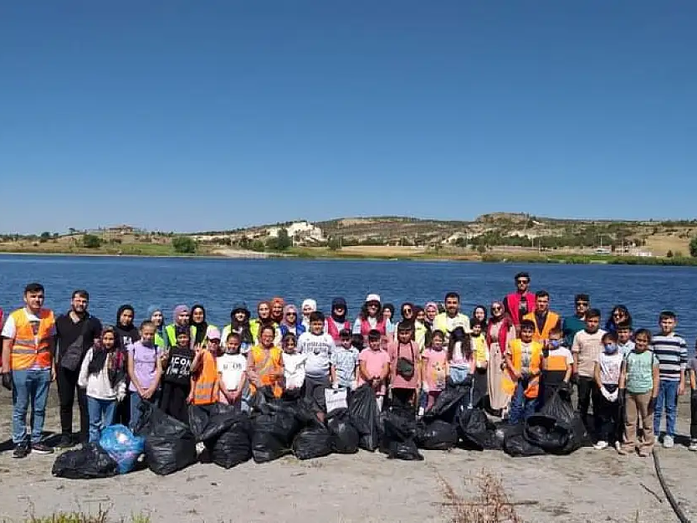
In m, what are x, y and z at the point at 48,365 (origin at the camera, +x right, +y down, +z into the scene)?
(-3.10, 1.07, 6.93)

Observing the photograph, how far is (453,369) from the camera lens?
27.4 feet

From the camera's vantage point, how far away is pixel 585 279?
2640 inches

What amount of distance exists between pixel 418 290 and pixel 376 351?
39.9 m

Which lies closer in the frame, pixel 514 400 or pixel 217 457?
pixel 217 457

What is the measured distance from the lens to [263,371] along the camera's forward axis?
760 centimetres

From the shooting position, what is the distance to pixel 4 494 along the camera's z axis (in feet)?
19.0

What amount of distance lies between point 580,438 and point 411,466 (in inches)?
78.6

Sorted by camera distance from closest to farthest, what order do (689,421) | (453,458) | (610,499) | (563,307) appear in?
(610,499), (453,458), (689,421), (563,307)

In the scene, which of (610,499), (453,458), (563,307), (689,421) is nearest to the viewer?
(610,499)

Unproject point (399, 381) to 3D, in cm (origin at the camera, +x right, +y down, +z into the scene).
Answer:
(60, 142, 801)

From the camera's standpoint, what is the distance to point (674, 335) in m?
7.82

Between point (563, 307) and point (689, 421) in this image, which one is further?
point (563, 307)

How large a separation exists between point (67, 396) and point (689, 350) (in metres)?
17.4

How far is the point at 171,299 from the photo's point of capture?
3704 centimetres

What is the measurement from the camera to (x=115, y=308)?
30.7 meters

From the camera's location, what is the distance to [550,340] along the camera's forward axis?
7982 millimetres

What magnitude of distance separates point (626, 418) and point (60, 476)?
5.91m

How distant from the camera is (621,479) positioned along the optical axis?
665 cm

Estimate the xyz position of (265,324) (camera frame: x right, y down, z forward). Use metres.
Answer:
(-1.03, 0.78, 8.38)

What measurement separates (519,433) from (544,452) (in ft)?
1.04

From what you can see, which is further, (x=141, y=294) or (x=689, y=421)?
(x=141, y=294)

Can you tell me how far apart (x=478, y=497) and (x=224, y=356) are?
10.0 ft
